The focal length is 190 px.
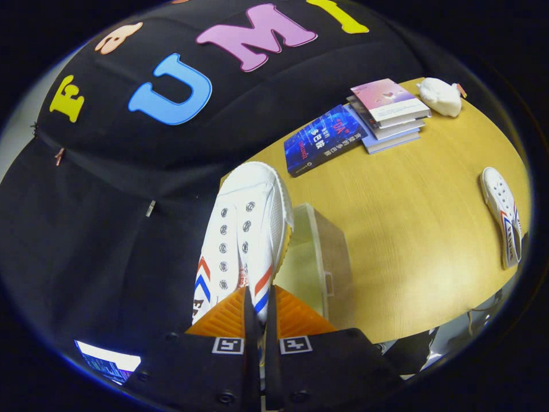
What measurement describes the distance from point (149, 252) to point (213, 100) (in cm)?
89.8

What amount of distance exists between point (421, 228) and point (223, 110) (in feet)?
2.58

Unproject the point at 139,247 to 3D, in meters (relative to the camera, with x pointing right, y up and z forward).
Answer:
(-0.707, -0.244, 0.777)

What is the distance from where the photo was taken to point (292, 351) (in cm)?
5.6

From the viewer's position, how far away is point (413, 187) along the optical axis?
0.33 metres

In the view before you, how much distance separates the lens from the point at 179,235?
998 millimetres

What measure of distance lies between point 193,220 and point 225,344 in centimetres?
112.1

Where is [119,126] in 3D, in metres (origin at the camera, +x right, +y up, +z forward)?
(-0.719, 0.449, 0.581)

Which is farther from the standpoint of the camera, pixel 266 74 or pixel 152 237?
pixel 152 237

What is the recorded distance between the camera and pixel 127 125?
59.3cm

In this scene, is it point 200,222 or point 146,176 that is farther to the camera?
point 200,222

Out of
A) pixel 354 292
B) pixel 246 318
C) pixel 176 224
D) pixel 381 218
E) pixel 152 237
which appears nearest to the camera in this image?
pixel 246 318

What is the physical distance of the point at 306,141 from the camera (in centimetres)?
55.6

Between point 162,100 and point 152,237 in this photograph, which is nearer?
point 162,100

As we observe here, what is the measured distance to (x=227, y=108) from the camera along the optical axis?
0.64m

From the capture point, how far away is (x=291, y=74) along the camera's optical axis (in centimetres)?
53.4

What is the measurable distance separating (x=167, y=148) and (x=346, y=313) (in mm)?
984

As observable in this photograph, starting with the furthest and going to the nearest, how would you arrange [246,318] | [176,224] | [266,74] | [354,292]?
[176,224], [266,74], [354,292], [246,318]

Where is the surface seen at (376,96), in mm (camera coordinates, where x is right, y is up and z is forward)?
(298, 360, 391)

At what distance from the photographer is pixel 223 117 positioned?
0.68 metres

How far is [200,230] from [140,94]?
3.058 feet

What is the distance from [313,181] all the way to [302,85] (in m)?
0.46

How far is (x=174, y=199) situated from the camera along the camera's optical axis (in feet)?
3.37
